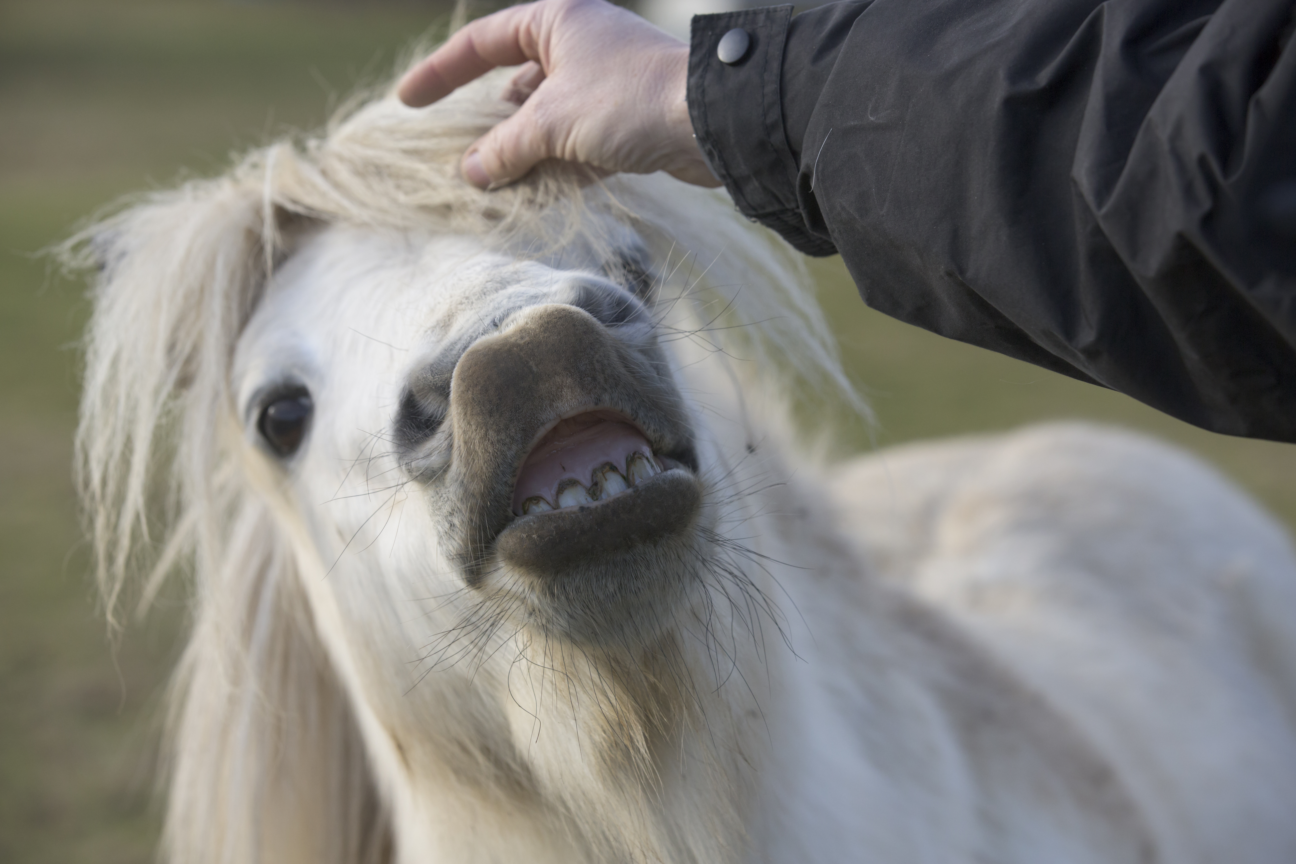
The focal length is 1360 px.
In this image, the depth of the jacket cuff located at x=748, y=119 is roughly 26.7 in.
